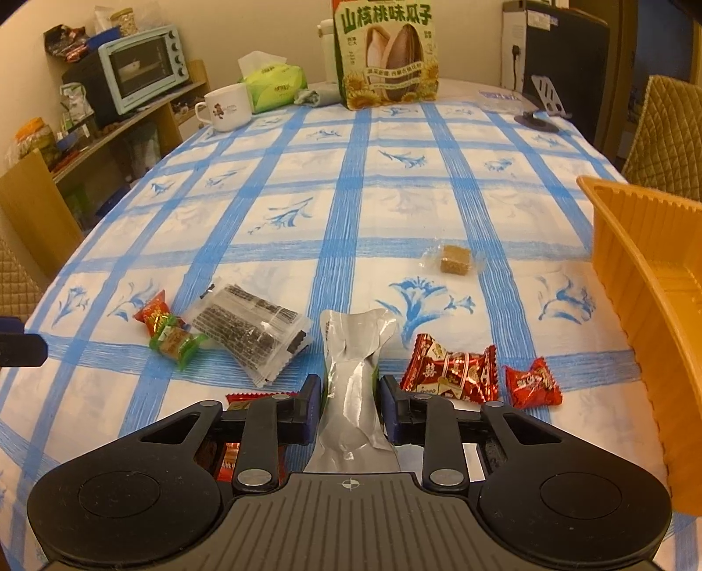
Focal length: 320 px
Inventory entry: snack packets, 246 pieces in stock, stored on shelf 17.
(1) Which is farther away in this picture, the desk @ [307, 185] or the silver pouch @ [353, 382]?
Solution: the desk
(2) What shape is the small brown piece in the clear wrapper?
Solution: It is roughly a cube with slightly rounded edges.
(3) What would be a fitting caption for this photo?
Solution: Gripper among snacks on a checked tablecloth
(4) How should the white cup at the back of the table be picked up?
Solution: Gently, by its handle, keeping it upright
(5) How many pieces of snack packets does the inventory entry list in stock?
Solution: The entry lists 246 pieces in stock.
